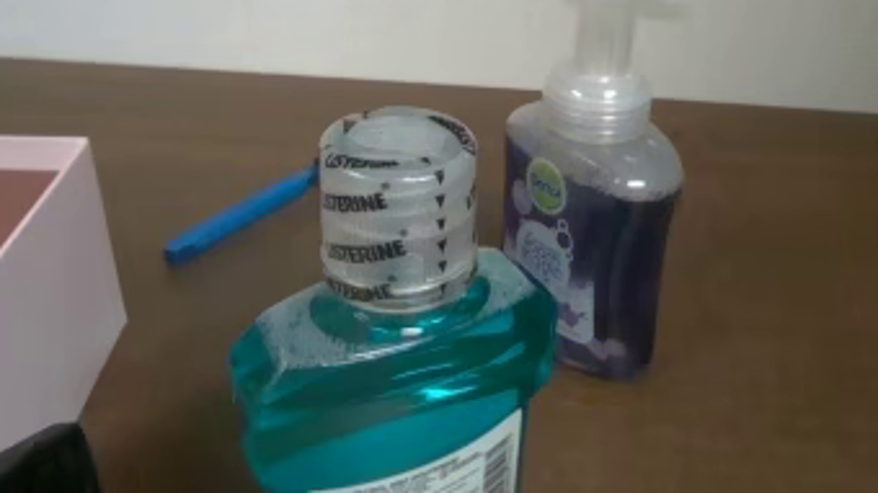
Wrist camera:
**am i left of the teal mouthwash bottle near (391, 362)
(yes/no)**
no

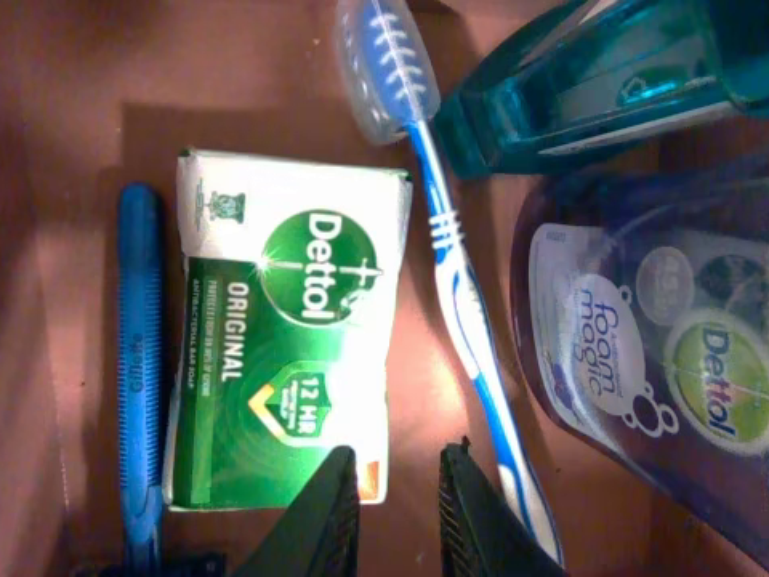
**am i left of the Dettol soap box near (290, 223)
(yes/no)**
no

